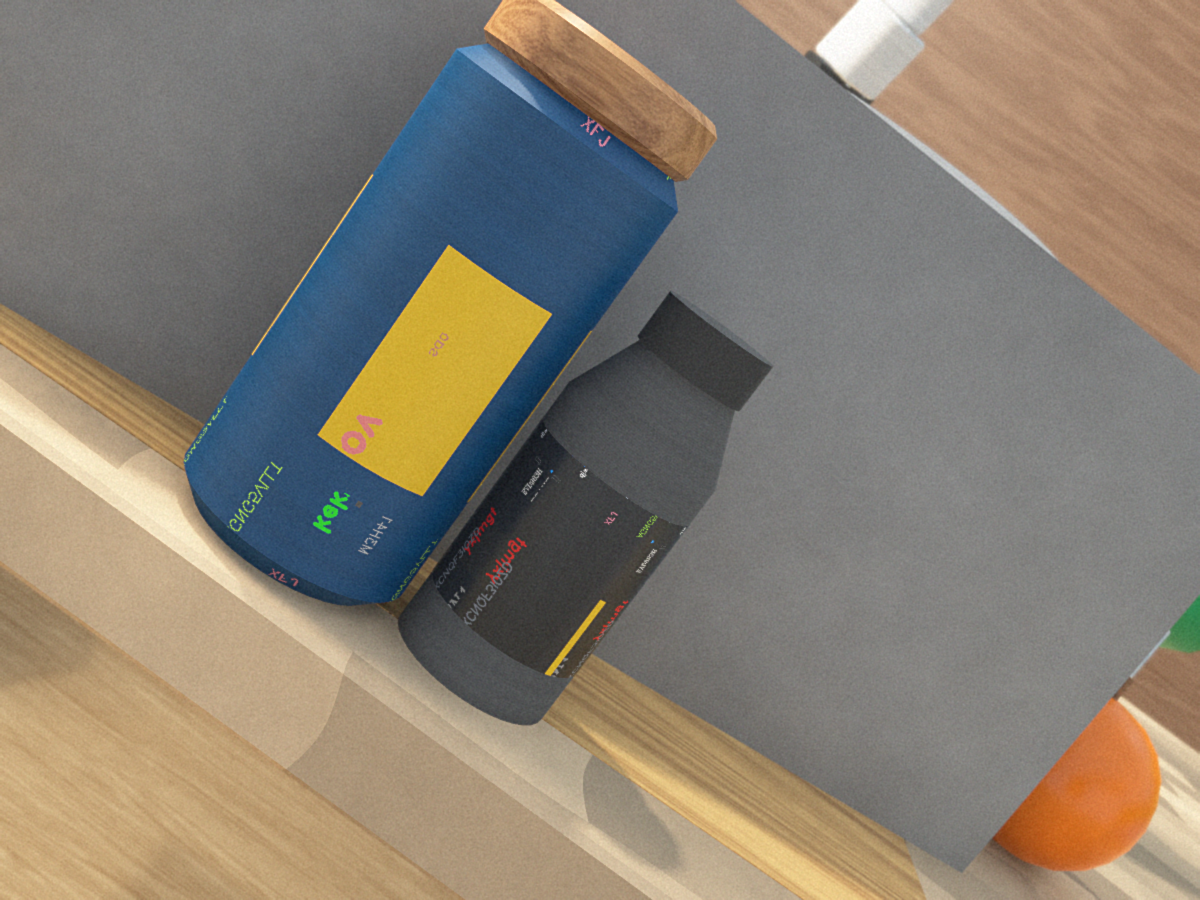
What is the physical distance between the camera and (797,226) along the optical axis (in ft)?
1.23

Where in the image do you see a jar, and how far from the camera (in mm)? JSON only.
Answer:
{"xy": [445, 305], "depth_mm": 292}

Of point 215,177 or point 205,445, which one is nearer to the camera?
point 205,445

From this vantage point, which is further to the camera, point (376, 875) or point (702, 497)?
point (376, 875)

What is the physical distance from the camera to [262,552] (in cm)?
30.4

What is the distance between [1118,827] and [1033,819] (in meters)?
0.03

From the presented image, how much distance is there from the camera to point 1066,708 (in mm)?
440

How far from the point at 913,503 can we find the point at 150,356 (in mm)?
219

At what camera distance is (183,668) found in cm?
30.2

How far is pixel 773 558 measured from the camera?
40.7cm

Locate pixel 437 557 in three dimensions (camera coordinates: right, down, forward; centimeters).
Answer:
(-4.6, 3.0, 39.1)

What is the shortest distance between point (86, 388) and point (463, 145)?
0.391 feet

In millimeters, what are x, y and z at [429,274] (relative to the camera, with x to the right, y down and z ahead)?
(-36, -37, 291)

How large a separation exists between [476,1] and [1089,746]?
32.8 cm

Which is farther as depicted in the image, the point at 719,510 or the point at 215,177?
the point at 719,510

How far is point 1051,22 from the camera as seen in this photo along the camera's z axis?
2.83m

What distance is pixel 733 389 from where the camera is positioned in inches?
12.38

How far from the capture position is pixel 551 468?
0.31 meters
